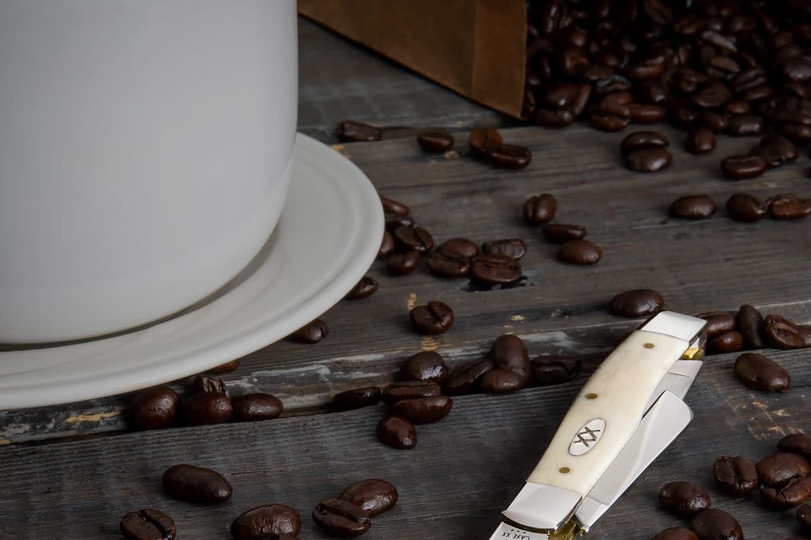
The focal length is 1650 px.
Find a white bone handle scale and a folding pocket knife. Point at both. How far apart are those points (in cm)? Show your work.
White bone handle scale: at (603, 421), depth ≈ 32.2 cm
Folding pocket knife: at (558, 503), depth ≈ 30.5 cm
Difference across the image ≈ 1.9 cm
Depth difference = 32.2 - 30.5 = 1.7 cm
Total distance = √(difference across the image² + depth difference²) = √(1.9² + 1.7²) = 2.5 cm
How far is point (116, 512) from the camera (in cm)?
32.7
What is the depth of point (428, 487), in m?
0.335
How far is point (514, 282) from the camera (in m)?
0.402
